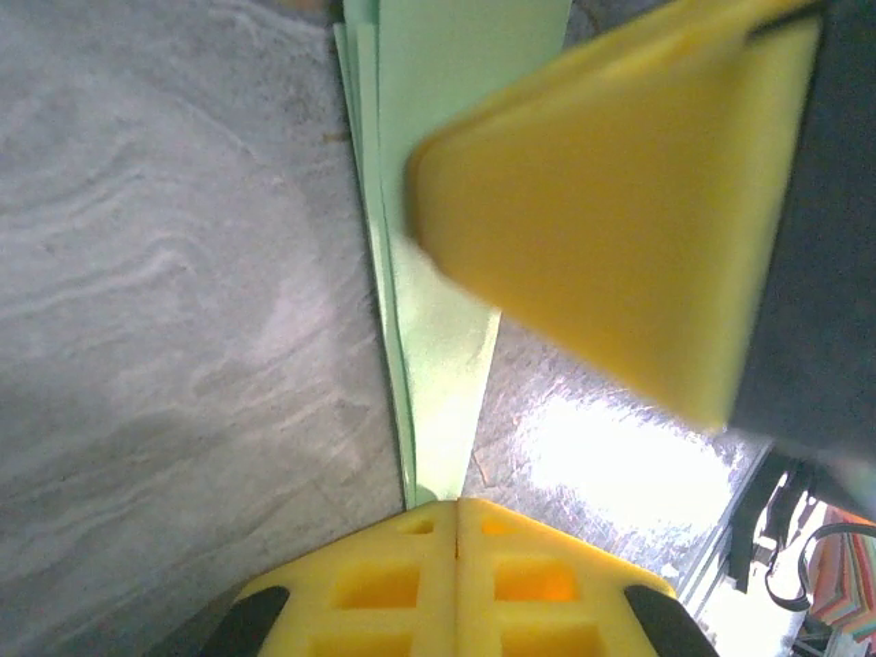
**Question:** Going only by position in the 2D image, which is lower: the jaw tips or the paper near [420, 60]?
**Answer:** The jaw tips.

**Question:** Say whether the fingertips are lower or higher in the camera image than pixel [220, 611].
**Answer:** Higher.

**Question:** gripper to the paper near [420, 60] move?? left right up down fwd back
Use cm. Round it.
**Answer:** 0 cm left, 7 cm up and 0 cm forward.

